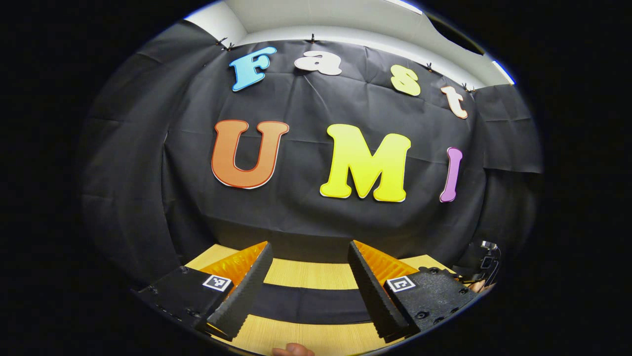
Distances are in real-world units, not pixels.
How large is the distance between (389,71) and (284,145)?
663mm

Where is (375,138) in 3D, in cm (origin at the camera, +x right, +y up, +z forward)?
(22.3, 17.6, 53.3)

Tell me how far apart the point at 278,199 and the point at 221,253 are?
0.37 metres

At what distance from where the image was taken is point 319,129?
21.25 inches

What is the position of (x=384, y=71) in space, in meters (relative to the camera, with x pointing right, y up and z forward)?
(0.339, 0.598, 0.533)

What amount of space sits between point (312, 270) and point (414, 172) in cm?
57.8

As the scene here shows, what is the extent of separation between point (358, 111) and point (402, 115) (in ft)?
0.66

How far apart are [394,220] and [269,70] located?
2.995 feet

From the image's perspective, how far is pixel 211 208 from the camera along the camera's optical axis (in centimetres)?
50.4

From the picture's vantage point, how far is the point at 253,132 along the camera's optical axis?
0.55 metres

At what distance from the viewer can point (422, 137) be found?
53.7cm

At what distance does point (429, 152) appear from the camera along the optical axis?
0.53 meters

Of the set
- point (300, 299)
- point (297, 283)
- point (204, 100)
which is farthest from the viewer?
point (204, 100)

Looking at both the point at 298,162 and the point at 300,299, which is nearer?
the point at 300,299

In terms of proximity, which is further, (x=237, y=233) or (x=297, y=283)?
(x=237, y=233)

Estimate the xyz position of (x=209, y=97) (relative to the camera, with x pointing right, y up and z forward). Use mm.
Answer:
(-498, 442, 520)

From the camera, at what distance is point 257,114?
548 mm

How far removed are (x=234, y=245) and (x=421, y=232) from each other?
2.716 ft

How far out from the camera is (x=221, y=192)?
0.51m

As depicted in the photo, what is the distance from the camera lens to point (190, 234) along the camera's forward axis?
52.2 cm

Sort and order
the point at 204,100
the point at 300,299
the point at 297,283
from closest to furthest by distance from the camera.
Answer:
the point at 300,299, the point at 297,283, the point at 204,100

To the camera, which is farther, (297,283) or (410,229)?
(410,229)

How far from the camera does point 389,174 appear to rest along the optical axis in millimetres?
528
